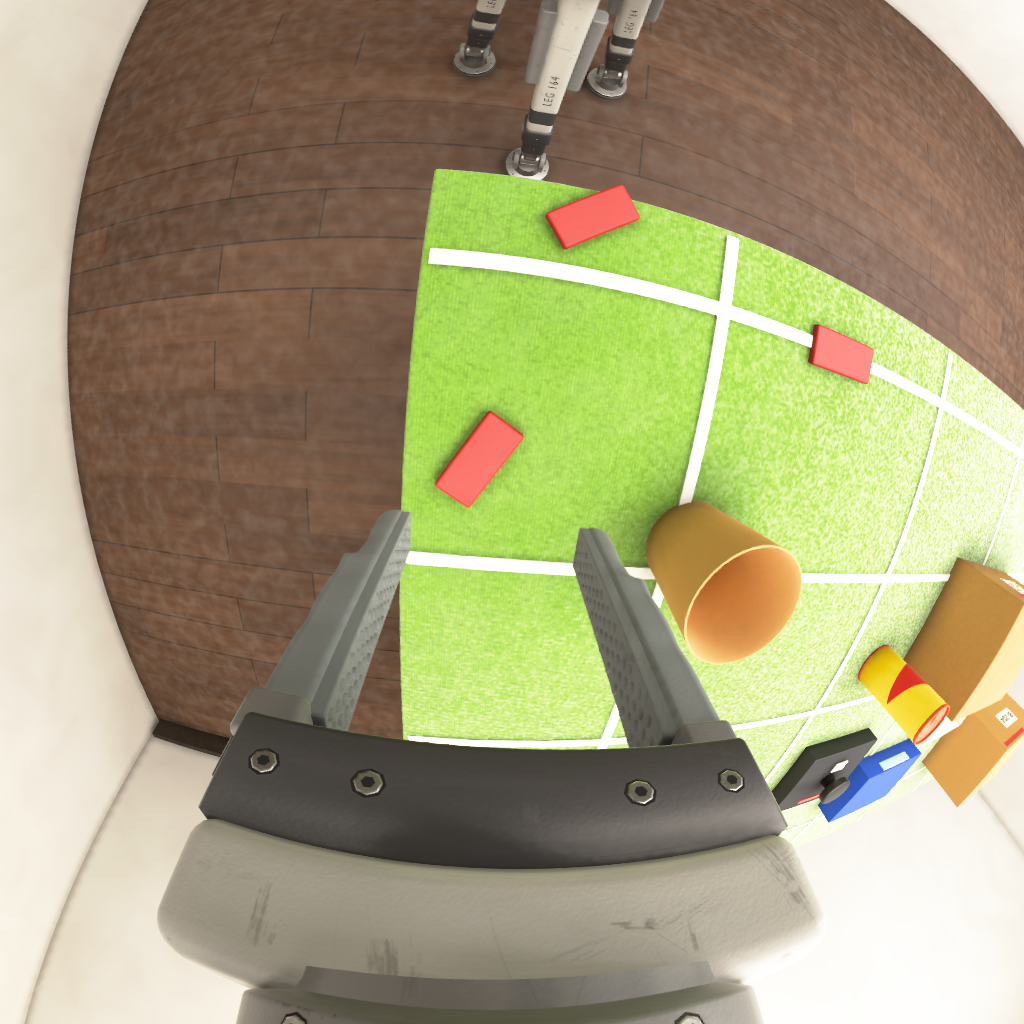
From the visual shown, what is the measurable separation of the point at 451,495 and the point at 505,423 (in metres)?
0.06

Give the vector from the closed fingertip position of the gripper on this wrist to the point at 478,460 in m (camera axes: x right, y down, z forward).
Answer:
(-0.014, -0.043, 0.109)

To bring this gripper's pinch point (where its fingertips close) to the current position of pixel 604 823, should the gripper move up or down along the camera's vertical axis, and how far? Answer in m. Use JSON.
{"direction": "down", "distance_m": 0.030}

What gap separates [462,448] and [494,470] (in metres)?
0.03

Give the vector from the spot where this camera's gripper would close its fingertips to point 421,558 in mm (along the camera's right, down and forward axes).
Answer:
(-56, 22, 137)

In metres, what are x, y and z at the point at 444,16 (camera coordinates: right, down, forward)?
(-0.163, -1.199, 0.576)

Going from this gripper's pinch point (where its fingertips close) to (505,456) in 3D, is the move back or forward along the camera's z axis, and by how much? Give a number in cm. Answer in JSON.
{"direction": "forward", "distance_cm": 10.9}

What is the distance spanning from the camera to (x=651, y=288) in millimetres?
247

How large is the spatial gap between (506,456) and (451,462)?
35 mm

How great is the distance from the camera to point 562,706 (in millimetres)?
377

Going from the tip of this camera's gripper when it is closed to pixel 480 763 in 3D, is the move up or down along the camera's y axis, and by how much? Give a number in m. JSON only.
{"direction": "down", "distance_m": 0.024}

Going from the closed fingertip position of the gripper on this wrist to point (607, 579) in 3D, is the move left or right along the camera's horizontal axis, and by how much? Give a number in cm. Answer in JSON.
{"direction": "right", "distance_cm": 3.6}

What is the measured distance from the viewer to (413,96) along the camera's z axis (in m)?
0.68

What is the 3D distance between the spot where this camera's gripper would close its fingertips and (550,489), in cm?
13.5

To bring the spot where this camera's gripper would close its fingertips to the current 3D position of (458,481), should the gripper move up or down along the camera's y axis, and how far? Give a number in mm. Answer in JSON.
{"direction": "up", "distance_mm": 30}

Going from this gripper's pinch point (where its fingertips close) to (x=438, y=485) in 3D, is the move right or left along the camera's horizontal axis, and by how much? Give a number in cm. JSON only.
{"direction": "left", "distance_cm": 4.0}

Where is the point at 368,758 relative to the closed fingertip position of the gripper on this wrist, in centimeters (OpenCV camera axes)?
(-1.3, 2.3, -11.5)

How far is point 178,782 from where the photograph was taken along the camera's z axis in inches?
43.17

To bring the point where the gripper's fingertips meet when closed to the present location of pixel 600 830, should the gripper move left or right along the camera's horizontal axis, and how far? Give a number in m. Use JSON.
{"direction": "right", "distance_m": 0.018}

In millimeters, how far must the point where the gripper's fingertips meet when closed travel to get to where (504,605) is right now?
171
